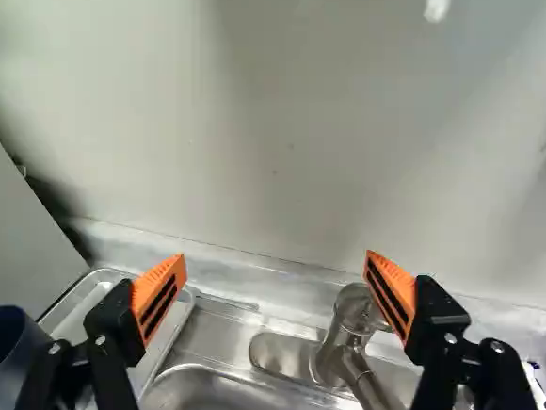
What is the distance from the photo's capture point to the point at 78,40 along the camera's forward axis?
0.815 feet

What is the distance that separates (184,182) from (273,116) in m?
0.17

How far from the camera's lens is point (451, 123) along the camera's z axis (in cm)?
21.1

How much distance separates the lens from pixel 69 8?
23.1 centimetres

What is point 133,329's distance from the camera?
11.4cm

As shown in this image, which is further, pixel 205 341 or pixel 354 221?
pixel 205 341

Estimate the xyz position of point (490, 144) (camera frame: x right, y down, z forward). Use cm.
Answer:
(21.1, -5.8, 21.3)

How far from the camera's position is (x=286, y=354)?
1.145ft

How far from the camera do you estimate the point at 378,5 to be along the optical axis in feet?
0.58

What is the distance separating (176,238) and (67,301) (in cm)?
22.3

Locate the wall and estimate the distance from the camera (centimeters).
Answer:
(272, 131), 25.8 centimeters

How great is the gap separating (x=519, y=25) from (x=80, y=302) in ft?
2.26

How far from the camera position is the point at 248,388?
0.33 m

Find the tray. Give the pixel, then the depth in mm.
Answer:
(162, 342), 360 mm

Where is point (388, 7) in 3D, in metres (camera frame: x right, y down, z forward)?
(0.092, -0.158, 0.175)

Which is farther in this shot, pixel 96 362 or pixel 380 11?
pixel 380 11

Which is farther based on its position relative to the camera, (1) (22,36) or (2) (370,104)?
(1) (22,36)

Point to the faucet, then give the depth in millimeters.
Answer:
(351, 333), 236 millimeters

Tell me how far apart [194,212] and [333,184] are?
0.23 meters

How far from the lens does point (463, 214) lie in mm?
262
